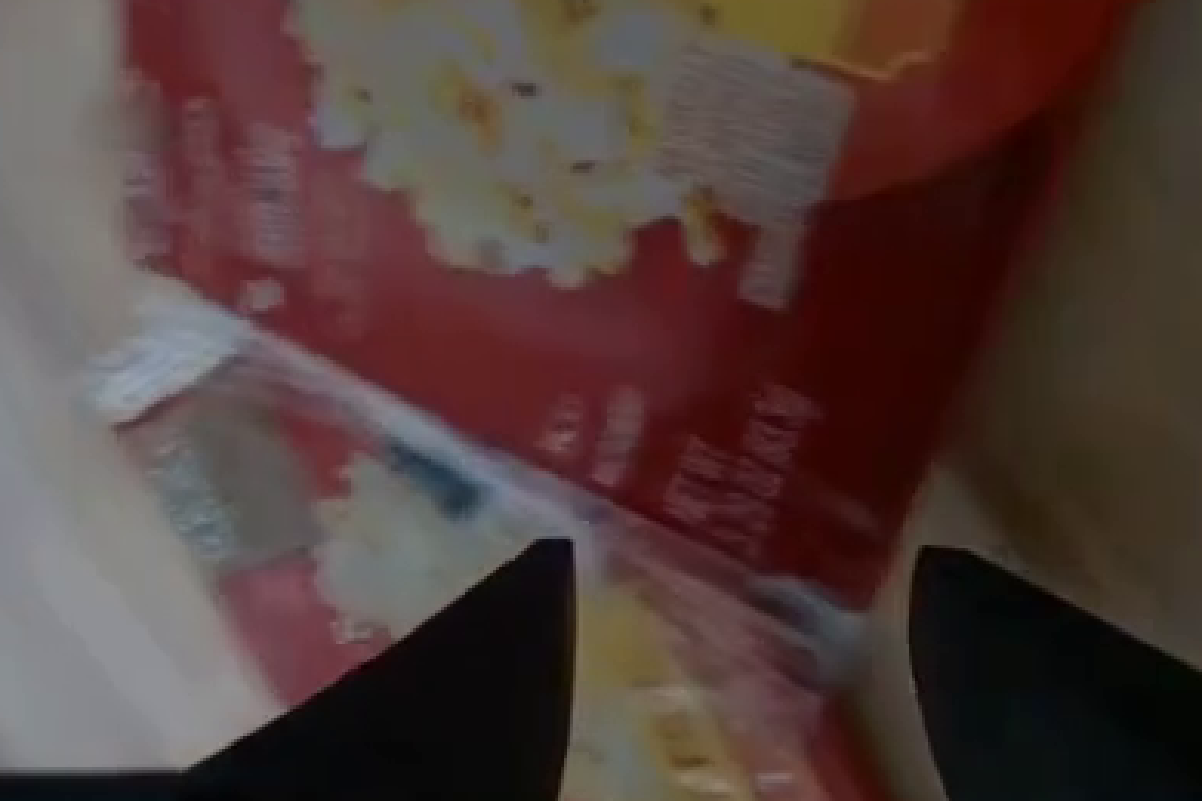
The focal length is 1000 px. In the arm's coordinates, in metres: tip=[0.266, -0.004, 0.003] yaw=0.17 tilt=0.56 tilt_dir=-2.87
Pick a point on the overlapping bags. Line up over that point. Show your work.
Overlapping bags: at (599, 383)
Where the gripper would land: (761, 592)
Offset right in the picture: about -0.014 m
Offset up in the picture: about 0.025 m
Picture right, in the arm's axes = (cos(yaw), sin(yaw)) = (cos(0.17), sin(0.17)) = (0.986, 0.169)
Picture up, in the arm's axes = (-sin(yaw), cos(yaw)) = (-0.169, 0.986)
Move = offset right * picture right + offset up * picture up = -0.014 * (0.986, 0.169) + 0.025 * (-0.169, 0.986) = (-0.018, 0.022) m
Target = tip + move = (0.266, -0.004) + (-0.018, 0.022) = (0.248, 0.018) m
Distance to move = sqrt((-0.018)^2 + 0.022^2) = 0.028 m
Lined up before the move (within 0.02 m)? 0.028 >= 0.02, so no
